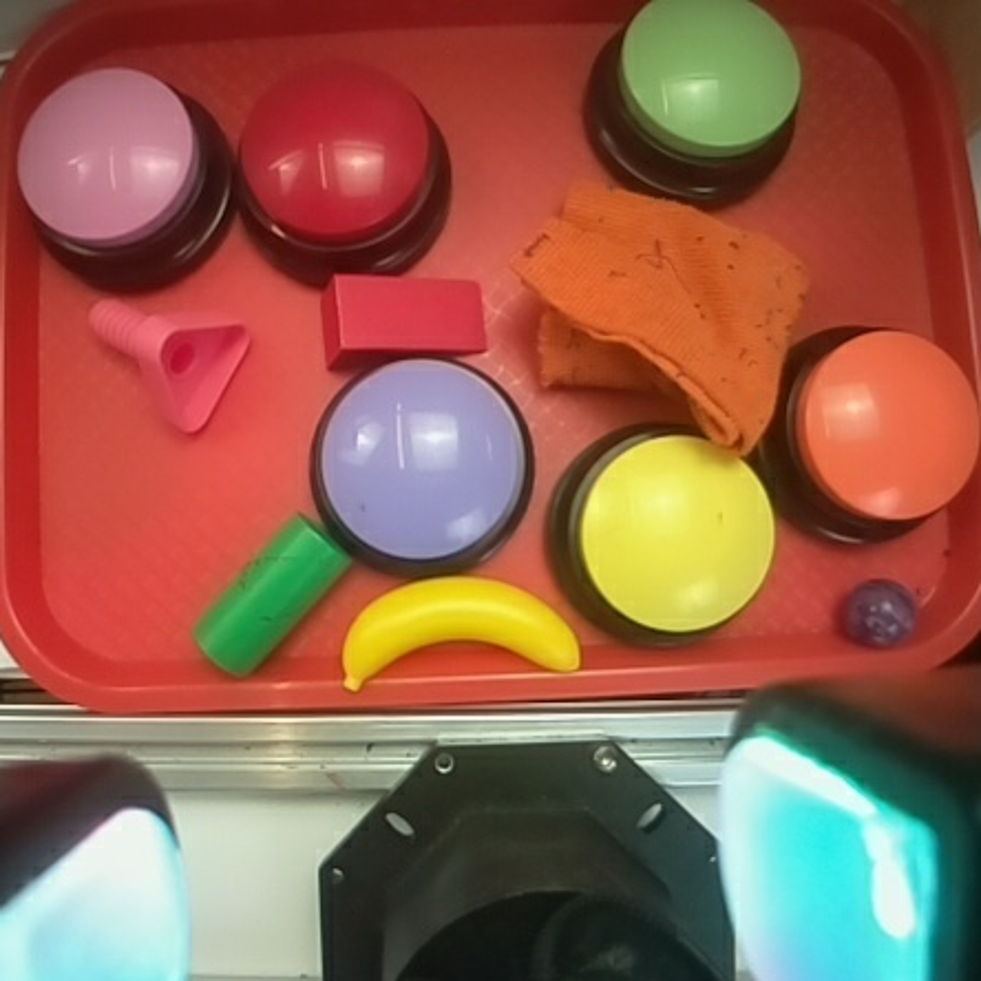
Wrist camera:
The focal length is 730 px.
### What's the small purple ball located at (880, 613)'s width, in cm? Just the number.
3

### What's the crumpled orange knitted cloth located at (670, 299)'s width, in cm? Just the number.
7

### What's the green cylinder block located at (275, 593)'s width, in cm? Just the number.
3

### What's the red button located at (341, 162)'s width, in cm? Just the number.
7

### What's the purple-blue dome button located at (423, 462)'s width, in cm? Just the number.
8

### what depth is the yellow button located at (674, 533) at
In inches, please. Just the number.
10

